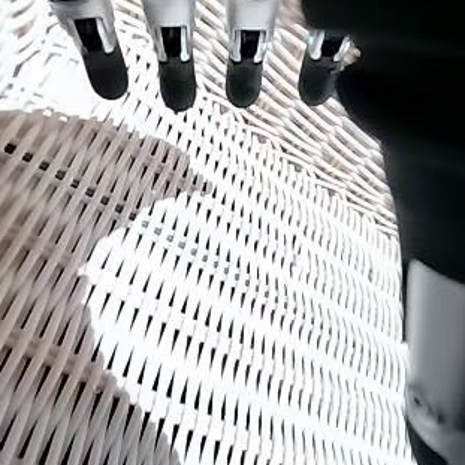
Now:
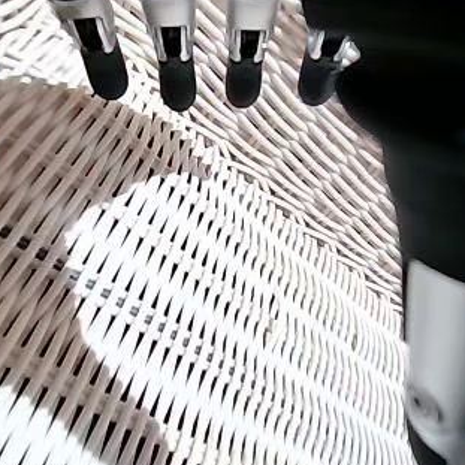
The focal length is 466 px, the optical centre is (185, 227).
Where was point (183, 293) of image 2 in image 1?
[218, 234]
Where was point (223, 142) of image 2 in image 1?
[238, 108]
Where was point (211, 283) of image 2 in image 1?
[241, 226]
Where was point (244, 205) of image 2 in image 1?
[260, 161]
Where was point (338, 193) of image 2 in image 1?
[343, 144]
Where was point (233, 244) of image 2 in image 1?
[256, 194]
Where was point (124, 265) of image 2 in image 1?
[168, 212]
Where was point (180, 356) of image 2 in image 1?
[222, 284]
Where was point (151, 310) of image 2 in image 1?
[194, 247]
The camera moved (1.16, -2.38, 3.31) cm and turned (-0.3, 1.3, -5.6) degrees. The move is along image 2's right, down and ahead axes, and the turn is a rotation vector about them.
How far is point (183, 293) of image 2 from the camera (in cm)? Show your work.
Match in image 1: (218, 234)
Lens distortion: small
Without the rotation = (218, 234) rotated by (0.3, -1.3, 5.6) degrees = (207, 234)
Disparity in y = 234 - 293 = -59 px
Pixels from centre = 234 - 227 = 7 px
Depth = (focal length × move down - pixels from centre × move ahead) / disparity = (466 × (-2.38) - 7 × 3.31) / (-59) = (-1109.08 - 23.17) / (-59) = -1132.25 / (-59) = 19.2 cm
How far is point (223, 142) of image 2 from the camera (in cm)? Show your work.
Match in image 1: (238, 108)
Lens distortion: small
Without the rotation = (238, 108) rotated by (0.3, -1.3, 5.6) degrees = (239, 111)
Disparity in y = 111 - 142 = -31 px
Pixels from centre = 111 - 227 = -116 px
Depth = (focal length × move down - pixels from centre × move ahead) / disparity = (466 × (-2.38) - (-116) × 3.31) / (-31) = (-1109.08 - (-383.96)) / (-31) = -725.12 / (-31) = 23.4 cm
